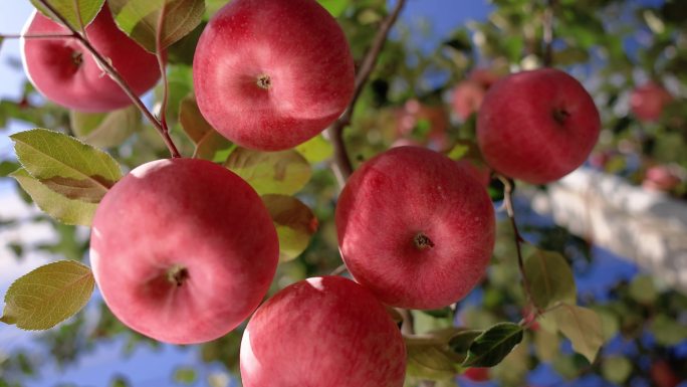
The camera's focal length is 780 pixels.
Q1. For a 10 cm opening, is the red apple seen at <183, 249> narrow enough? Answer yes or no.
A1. Yes.

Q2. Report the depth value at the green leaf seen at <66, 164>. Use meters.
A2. ~0.34 m.

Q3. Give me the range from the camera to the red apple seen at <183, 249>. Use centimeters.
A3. ~30 cm.

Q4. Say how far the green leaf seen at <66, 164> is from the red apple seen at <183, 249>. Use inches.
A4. ~3 in.

